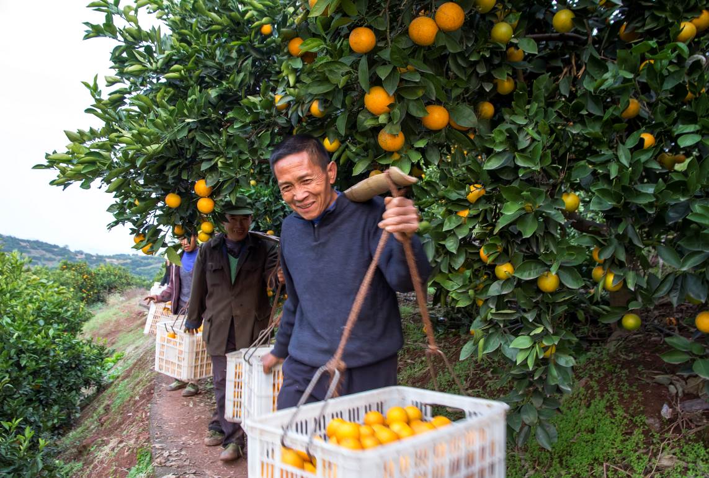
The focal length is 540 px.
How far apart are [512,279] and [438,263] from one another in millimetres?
390

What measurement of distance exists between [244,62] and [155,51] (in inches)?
27.6

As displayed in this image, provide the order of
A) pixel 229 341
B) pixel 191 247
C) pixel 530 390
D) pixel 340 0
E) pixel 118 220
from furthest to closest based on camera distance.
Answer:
pixel 191 247
pixel 229 341
pixel 118 220
pixel 530 390
pixel 340 0

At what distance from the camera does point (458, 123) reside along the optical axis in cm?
235

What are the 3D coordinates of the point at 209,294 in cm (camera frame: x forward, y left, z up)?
(416, 111, -43)

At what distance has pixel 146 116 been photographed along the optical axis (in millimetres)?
2988

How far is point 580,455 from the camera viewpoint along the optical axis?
2.76 meters

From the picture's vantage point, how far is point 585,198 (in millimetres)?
4117

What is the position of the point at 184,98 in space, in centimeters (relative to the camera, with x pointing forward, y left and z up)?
(337, 106, 88)

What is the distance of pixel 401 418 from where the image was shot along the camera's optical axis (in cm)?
154

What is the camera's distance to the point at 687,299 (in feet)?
6.84

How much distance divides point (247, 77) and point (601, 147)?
199cm

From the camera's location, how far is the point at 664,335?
10.6ft

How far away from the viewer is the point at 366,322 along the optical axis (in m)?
1.94

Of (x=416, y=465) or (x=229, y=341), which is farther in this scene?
(x=229, y=341)

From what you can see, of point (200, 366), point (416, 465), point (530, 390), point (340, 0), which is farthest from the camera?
point (200, 366)

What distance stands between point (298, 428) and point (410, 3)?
1.71m

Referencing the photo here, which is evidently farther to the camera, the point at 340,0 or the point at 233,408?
the point at 233,408

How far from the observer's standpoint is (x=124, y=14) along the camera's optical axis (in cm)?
338

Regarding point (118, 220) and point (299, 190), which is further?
point (118, 220)

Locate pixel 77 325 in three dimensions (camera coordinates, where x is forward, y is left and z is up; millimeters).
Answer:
(7789, 4004, -1245)

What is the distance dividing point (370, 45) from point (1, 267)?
6.24 m

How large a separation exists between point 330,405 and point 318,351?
428 millimetres
